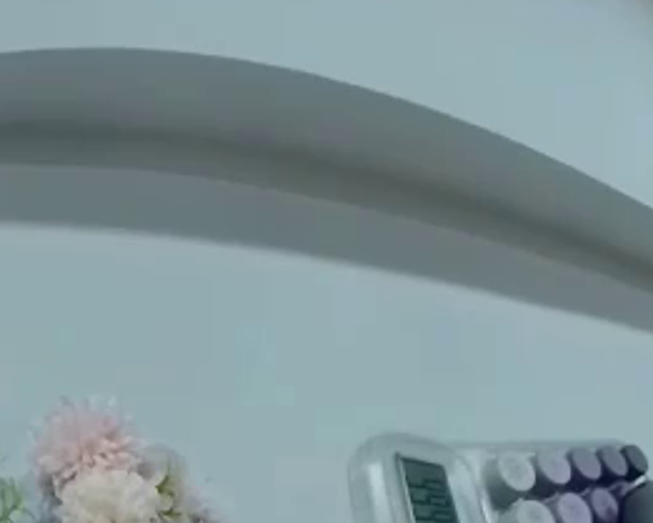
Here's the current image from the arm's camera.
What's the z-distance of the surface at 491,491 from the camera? ~3.7 in
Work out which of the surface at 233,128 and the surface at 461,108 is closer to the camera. the surface at 461,108
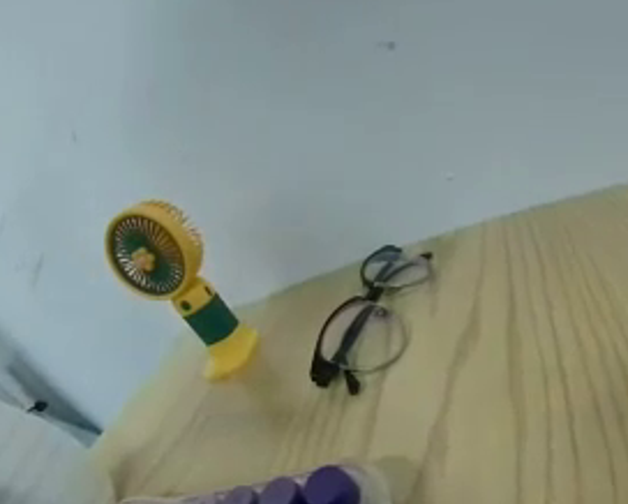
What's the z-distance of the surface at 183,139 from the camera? ~12.7 in
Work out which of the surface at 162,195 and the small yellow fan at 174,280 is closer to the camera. the small yellow fan at 174,280
